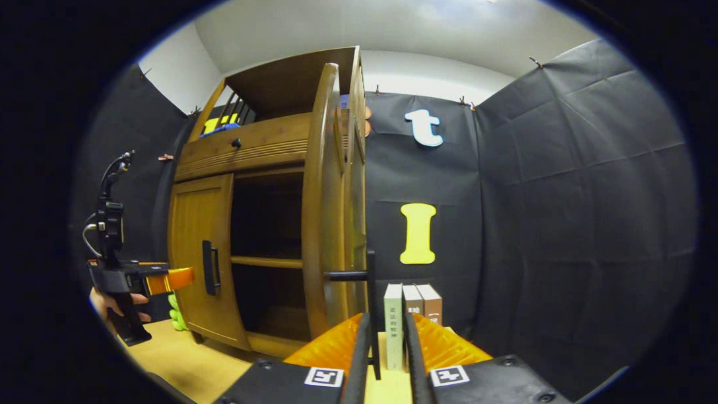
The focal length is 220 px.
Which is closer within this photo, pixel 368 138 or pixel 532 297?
pixel 532 297

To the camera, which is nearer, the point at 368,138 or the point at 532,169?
the point at 532,169

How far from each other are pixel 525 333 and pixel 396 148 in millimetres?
1182

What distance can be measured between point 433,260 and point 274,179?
81.4 centimetres

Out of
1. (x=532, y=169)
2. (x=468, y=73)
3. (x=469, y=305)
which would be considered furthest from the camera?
(x=468, y=73)

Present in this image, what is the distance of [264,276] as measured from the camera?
727 millimetres

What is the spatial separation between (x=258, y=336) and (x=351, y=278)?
0.477 meters

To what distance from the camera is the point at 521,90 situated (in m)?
0.681

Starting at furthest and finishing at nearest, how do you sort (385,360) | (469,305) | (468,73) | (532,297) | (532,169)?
1. (468,73)
2. (469,305)
3. (532,169)
4. (532,297)
5. (385,360)

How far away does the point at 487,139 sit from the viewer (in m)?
0.975

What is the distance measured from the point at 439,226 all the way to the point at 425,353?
0.966 meters

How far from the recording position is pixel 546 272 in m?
0.505

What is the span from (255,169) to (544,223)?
0.958 m

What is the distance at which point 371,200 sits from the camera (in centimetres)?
101.6

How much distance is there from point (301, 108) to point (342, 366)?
1.100 metres

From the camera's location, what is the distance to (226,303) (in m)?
0.376

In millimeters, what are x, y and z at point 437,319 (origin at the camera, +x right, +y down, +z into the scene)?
(164, 288, 367)

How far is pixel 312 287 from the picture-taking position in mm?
112

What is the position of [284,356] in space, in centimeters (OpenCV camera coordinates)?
(-21.4, 43.9, 38.0)

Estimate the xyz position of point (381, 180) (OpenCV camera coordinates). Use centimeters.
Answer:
(11.1, -12.1, 103.1)

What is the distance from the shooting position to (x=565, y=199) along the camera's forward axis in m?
0.475

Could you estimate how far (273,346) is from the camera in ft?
1.270

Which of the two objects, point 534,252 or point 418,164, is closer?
point 534,252
